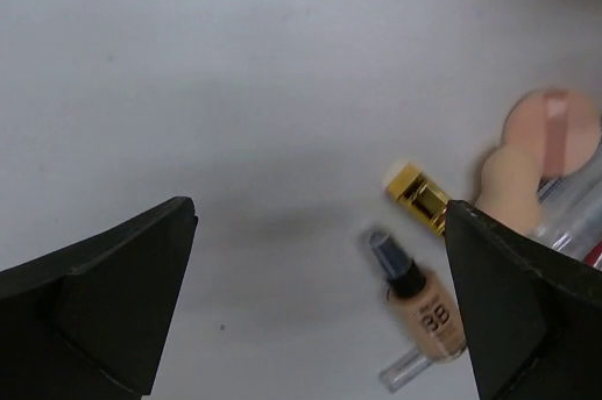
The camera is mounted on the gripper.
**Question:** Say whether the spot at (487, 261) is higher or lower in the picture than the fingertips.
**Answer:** lower

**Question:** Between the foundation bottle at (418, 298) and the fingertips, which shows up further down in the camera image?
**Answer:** the foundation bottle at (418, 298)

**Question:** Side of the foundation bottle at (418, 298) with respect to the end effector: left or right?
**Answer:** right

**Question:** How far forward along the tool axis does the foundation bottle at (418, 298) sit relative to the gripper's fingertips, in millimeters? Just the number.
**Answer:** 29

